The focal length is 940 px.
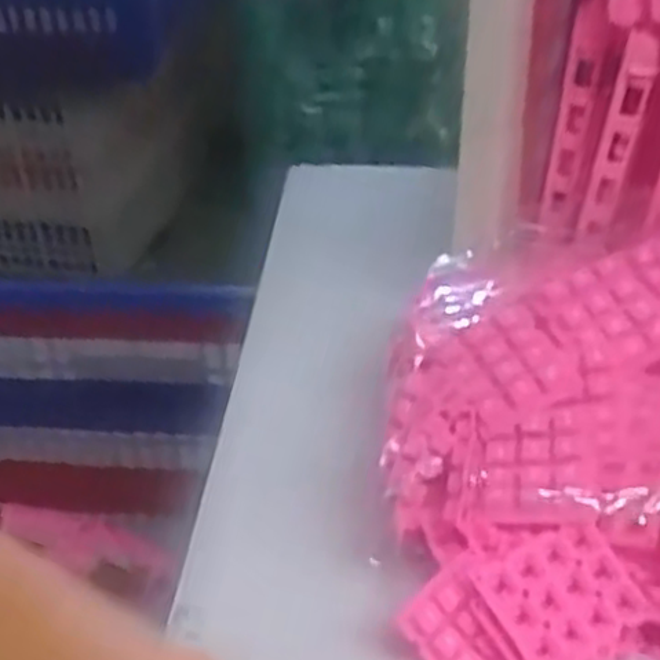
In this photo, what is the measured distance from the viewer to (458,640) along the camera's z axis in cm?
37.4

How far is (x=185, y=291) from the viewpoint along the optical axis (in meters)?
1.132

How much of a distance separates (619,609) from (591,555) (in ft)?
0.081

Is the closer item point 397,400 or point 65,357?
point 397,400

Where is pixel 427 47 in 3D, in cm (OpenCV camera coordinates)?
(18.9, -53.8, 195.9)

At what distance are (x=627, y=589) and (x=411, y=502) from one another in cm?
9.9

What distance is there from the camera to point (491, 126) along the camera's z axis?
53.1 cm

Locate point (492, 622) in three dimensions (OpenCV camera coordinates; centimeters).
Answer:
(6.6, 12.0, 36.9)

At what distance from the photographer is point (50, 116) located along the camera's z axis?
1790mm

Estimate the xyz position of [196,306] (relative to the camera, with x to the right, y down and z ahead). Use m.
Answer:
(-0.161, -0.023, 1.140)

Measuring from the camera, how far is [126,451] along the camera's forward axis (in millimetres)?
1283

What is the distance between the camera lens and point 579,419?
0.414 meters

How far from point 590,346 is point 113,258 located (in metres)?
1.645

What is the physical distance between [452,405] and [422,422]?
0.051 feet

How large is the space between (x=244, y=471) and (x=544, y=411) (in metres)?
0.499

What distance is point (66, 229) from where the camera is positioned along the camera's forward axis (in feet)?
6.493

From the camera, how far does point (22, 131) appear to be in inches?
72.28

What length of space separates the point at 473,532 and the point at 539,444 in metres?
0.049

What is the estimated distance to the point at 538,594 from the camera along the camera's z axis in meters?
0.377
